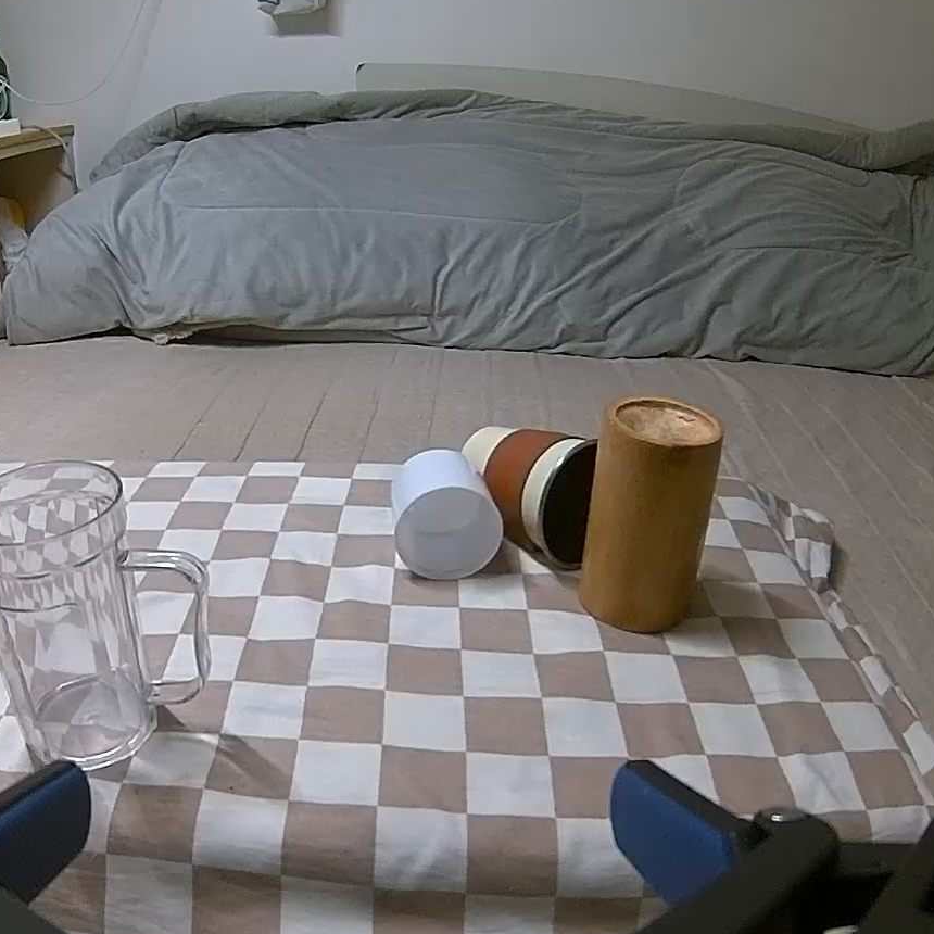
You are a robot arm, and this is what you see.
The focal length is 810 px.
Q1. If the tall tan cylinder at x=656, y=467 were pushed directly away from the centre of the photo, which way would it move in the image, right or left?
A1. Right.

Q2. A vertical partition drawn in the image halfway between the tall tan cylinder at x=656, y=467 and the white cup at x=445, y=516 splits the picture in two. Which part holds the tall tan cylinder at x=656, y=467: left or right?
A2. Right.

